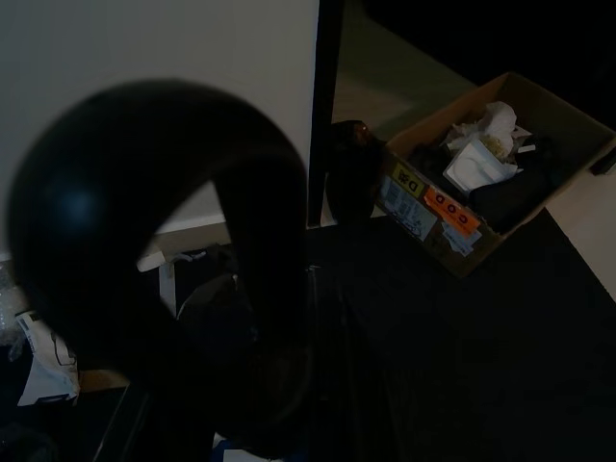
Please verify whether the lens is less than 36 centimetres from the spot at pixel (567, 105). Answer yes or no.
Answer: no
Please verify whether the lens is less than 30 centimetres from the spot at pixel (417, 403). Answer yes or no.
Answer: no
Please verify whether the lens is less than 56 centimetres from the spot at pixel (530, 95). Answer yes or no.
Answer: no
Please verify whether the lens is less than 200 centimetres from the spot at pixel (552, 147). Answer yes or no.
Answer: yes
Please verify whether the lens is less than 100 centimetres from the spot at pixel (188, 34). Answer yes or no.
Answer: yes
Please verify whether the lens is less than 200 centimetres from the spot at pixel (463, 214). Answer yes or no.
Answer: yes
